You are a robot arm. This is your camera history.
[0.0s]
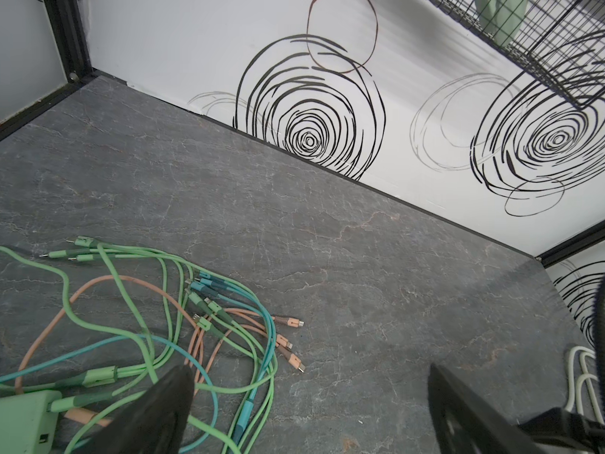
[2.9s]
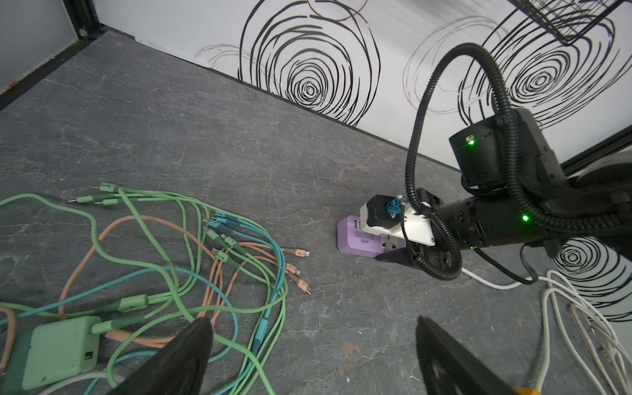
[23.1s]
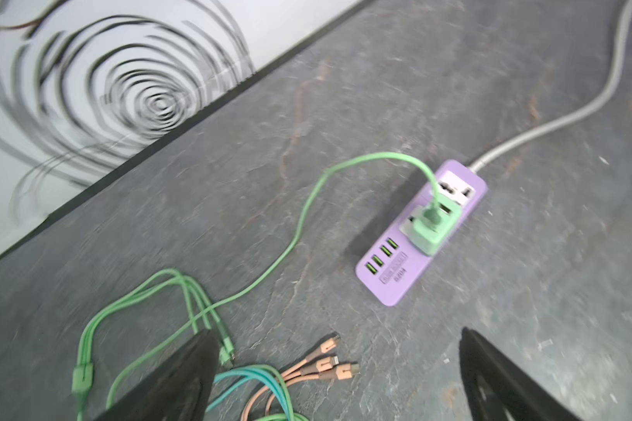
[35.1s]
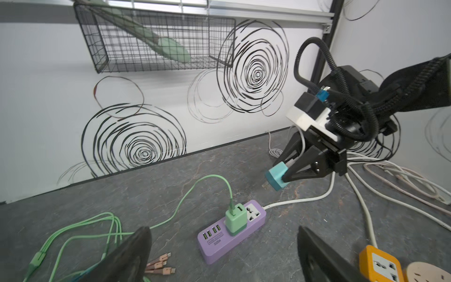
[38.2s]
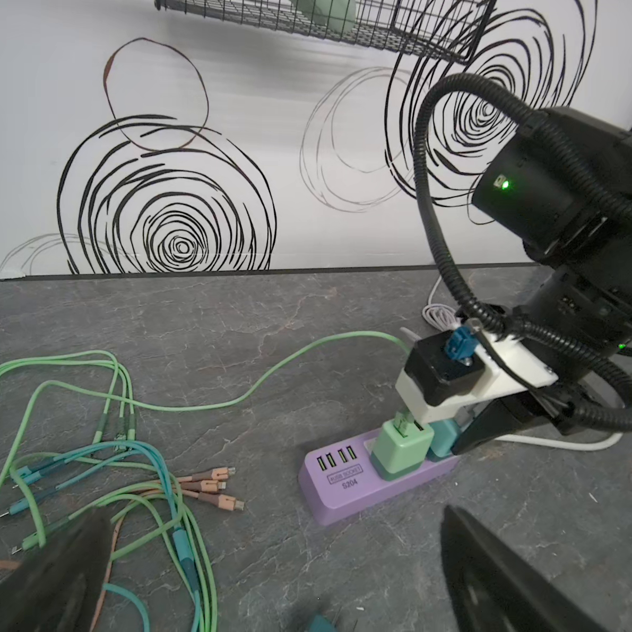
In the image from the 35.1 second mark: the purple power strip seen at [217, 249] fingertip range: 9.8 inches.
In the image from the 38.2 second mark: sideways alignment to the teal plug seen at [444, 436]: 5.8 inches right.
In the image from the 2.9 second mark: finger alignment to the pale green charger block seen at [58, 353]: 7.9 inches left and 3.6 inches down.
